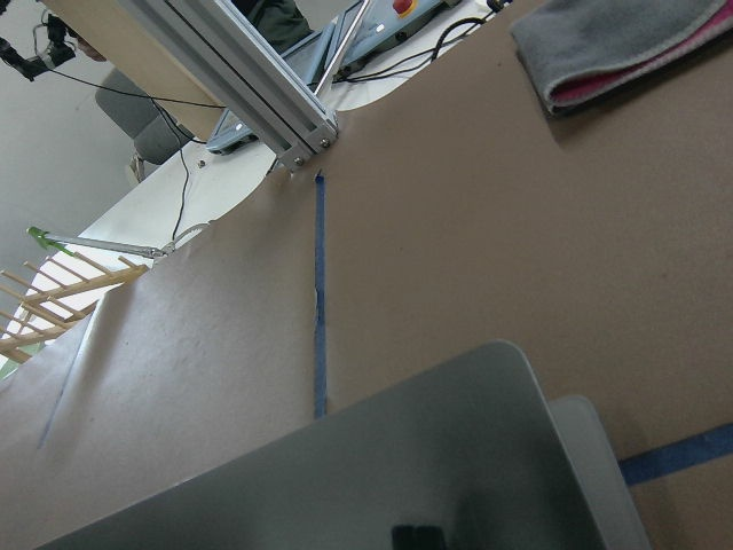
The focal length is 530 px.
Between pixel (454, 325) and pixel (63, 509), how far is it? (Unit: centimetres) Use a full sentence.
From pixel (63, 509) to pixel (454, 325) it is 39.3 centimeters.

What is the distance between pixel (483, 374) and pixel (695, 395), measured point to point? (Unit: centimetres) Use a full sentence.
In the real scene, pixel (483, 374) and pixel (695, 395) are separated by 10.1 centimeters, point to point.

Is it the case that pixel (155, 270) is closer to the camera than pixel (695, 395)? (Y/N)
N

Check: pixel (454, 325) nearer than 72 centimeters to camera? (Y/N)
Y

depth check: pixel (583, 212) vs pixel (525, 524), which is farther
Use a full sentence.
Measured from the camera, the farther of pixel (583, 212) and pixel (525, 524) is pixel (583, 212).

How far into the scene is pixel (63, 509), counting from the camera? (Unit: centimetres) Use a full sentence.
The camera depth at pixel (63, 509) is 45.8 centimeters.

